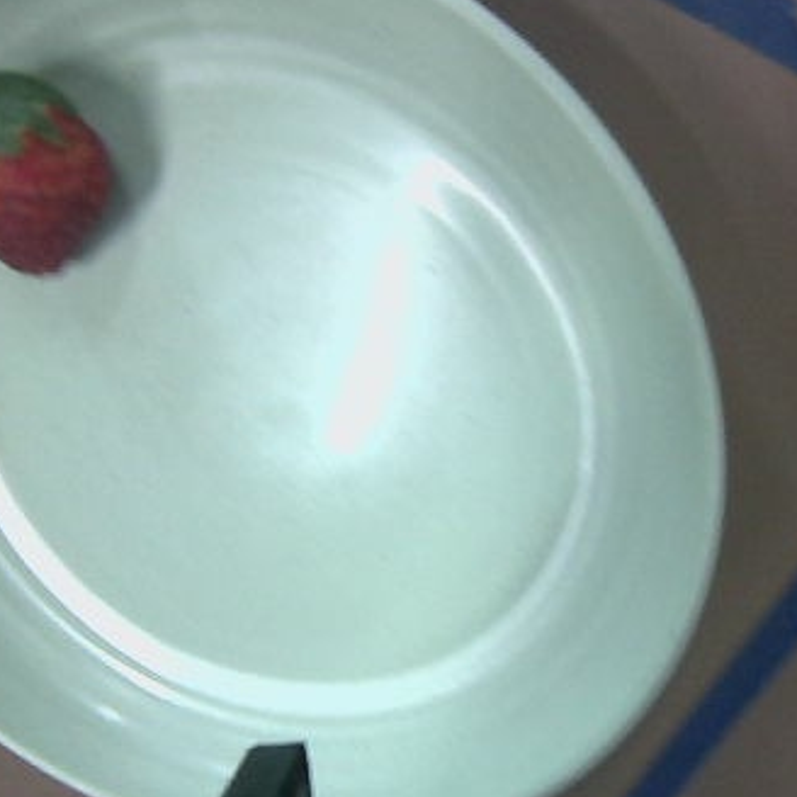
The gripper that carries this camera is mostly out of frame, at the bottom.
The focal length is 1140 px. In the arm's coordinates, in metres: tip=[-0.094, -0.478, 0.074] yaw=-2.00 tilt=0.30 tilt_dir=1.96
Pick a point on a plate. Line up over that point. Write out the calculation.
Plate: at (341, 462)
Spot straight below the gripper: (696, 587)
Gap right in the picture: about -0.075 m
Gap up in the picture: about 0.012 m
Picture right, in the arm's axes = (cos(yaw), sin(yaw)) = (cos(-2.00), sin(-2.00)) = (-0.416, -0.909)
Picture up, in the arm's axes = (-sin(yaw), cos(yaw)) = (0.909, -0.416)
Move = gap right * picture right + gap up * picture up = -0.075 * (-0.416, -0.909) + 0.012 * (0.909, -0.416) = (0.042, 0.063) m
New position = tip + move = (-0.094, -0.478) + (0.042, 0.063) = (-0.052, -0.415) m
Length of the move = sqrt(0.042^2 + 0.063^2) = 0.076 m
Lined up to begin with (within 0.02 m)? 0.076 >= 0.02, so no
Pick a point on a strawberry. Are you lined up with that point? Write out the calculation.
Strawberry: at (18, 171)
Spot straight below the gripper: (696, 587)
Gap right in the picture: about -0.117 m
Gap up in the picture: about 0.073 m
Picture right, in the arm's axes = (cos(yaw), sin(yaw)) = (cos(-2.00), sin(-2.00)) = (-0.416, -0.909)
Picture up, in the arm's axes = (-sin(yaw), cos(yaw)) = (0.909, -0.416)
Move = gap right * picture right + gap up * picture up = -0.117 * (-0.416, -0.909) + 0.073 * (0.909, -0.416) = (0.115, 0.076) m
New position = tip + move = (-0.094, -0.478) + (0.115, 0.076) = (0.021, -0.402) m
Length of the move = sqrt(0.115^2 + 0.076^2) = 0.138 m
Lined up (within 0.02 m)? 0.138 >= 0.02, so no
